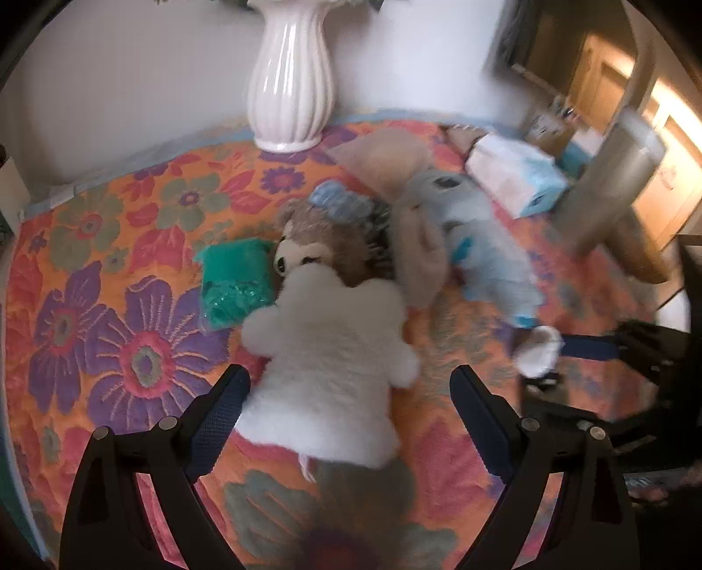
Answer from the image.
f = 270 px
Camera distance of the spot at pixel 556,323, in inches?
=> It's about 7.0 in away.
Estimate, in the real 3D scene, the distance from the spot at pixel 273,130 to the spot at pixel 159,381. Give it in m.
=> 0.225 m
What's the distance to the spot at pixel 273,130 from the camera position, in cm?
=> Around 21.3 cm.
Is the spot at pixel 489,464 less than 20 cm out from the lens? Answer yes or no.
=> Yes
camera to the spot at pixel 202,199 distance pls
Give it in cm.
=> Roughly 18.8 cm.
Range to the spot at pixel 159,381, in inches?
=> Roughly 4.5 in.
